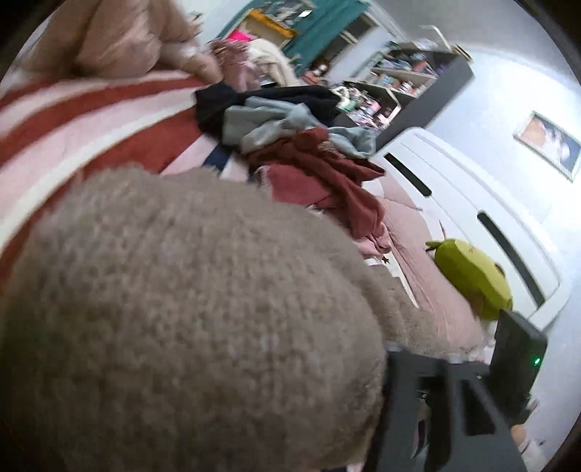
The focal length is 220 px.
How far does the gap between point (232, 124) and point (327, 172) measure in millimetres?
176

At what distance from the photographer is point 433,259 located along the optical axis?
64.6cm

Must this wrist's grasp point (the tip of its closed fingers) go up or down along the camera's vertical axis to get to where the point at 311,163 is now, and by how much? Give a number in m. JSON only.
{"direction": "up", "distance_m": 0.169}

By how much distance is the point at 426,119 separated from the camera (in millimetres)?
1287

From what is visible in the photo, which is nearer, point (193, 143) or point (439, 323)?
point (193, 143)

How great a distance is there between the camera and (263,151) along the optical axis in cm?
34.7

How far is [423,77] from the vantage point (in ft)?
3.817

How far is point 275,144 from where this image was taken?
342 mm

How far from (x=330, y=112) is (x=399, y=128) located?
1.346 meters

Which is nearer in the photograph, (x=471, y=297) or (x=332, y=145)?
(x=332, y=145)

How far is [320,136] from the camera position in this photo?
12.68 inches

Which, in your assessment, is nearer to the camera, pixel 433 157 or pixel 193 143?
pixel 193 143

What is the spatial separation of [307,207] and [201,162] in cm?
16.9

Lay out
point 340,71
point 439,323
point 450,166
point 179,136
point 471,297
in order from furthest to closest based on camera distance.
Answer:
point 340,71
point 450,166
point 471,297
point 439,323
point 179,136

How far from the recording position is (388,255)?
23.28 inches

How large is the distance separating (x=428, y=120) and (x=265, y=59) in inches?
51.61

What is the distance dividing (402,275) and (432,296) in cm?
10.8

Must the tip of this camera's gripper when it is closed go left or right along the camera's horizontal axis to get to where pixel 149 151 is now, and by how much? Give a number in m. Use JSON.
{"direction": "left", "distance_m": 0.163}

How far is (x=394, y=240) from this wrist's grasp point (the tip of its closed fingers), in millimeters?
642

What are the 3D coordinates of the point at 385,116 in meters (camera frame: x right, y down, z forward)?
(0.944, -1.268, 1.760)

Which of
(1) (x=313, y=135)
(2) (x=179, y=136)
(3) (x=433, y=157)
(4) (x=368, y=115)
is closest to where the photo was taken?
(2) (x=179, y=136)

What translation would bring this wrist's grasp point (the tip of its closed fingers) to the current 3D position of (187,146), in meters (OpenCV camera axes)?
(-0.147, -0.180, 0.146)

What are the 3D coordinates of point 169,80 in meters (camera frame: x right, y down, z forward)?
(-0.331, -0.458, 0.422)

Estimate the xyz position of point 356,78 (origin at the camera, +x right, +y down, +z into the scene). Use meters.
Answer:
(0.827, -2.064, 2.074)

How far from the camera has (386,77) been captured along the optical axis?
64.91 inches

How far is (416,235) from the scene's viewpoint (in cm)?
68.9

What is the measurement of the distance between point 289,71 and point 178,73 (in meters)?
1.211
